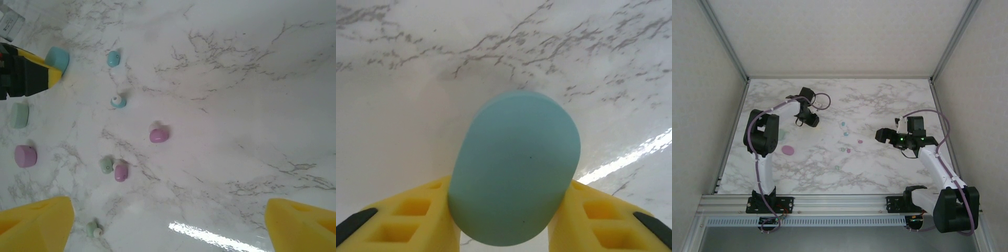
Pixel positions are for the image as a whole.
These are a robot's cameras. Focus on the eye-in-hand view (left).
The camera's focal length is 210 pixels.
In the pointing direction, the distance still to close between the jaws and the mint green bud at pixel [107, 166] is sixteen centimetres.
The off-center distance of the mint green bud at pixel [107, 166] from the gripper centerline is eight centimetres to the left.
